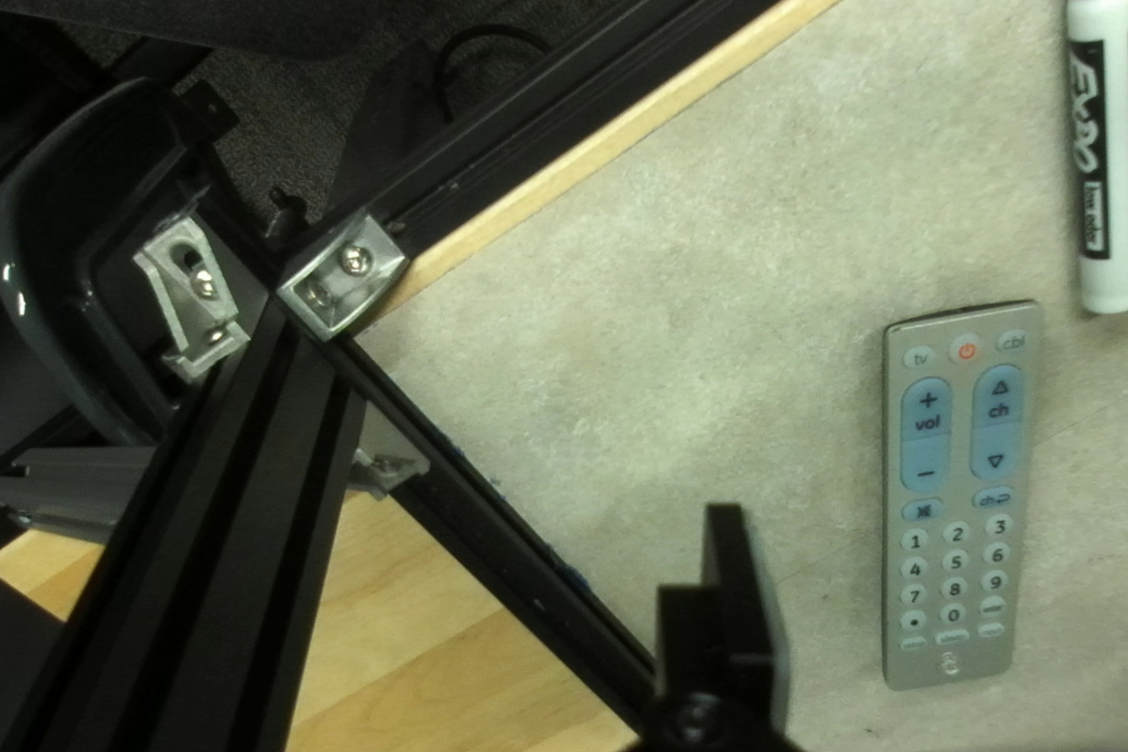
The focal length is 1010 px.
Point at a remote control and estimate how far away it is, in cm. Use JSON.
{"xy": [959, 352], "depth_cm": 30.8}
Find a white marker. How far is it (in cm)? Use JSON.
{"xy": [1091, 41], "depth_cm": 26.3}
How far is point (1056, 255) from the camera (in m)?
0.313
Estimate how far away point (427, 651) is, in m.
0.388
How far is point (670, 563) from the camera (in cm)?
37.2
